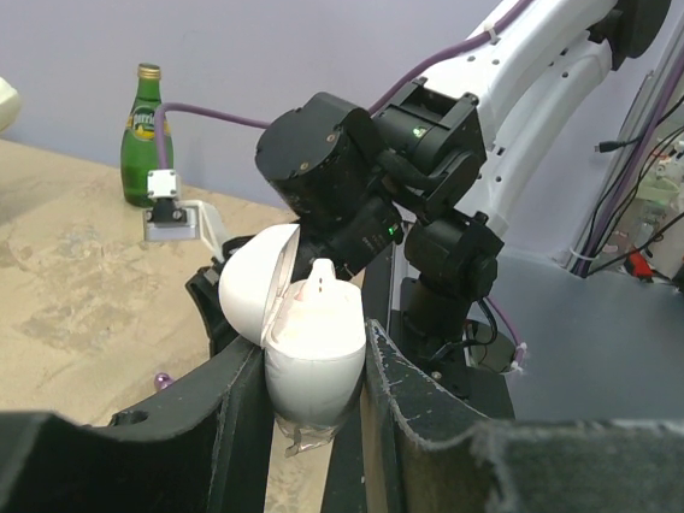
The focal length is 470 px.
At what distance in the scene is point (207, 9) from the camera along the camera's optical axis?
674mm

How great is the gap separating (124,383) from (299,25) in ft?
1.744

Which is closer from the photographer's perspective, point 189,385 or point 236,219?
point 189,385

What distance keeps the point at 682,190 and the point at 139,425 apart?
35.67 inches

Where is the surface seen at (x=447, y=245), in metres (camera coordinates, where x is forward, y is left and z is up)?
(0.417, -0.094, 0.010)

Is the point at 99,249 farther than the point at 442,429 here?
Yes

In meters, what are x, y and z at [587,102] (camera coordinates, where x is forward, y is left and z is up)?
(0.661, -0.349, 0.219)

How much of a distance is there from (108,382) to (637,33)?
54.3cm

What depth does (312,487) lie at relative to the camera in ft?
1.123

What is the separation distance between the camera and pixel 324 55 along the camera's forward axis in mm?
683

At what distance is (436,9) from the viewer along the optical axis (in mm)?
634

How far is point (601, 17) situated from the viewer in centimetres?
38.8

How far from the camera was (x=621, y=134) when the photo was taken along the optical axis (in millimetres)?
663

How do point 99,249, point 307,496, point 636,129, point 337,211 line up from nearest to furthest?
point 337,211
point 307,496
point 99,249
point 636,129

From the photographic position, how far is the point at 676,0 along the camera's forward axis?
58.8 centimetres

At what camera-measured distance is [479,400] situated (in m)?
0.446

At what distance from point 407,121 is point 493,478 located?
0.323m

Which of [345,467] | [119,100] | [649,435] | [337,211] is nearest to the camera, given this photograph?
[649,435]

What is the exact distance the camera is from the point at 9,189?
2.043 feet

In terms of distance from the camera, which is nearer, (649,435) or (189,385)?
(649,435)

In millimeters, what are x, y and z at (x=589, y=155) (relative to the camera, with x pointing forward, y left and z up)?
(692, -369, 150)

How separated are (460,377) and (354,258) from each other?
21.3cm

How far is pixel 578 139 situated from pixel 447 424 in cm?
72.3
